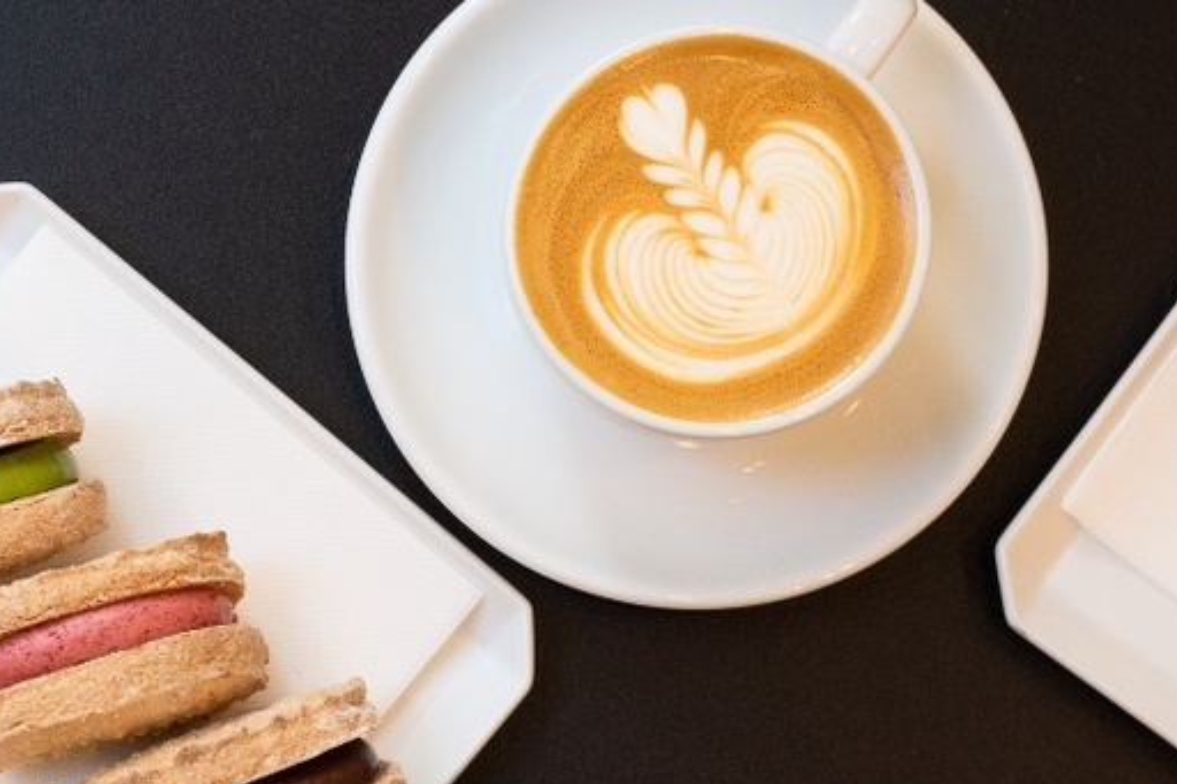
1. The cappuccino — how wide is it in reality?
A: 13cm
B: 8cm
B
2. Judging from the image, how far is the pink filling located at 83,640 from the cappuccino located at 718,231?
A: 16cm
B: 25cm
A
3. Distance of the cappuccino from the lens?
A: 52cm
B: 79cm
A
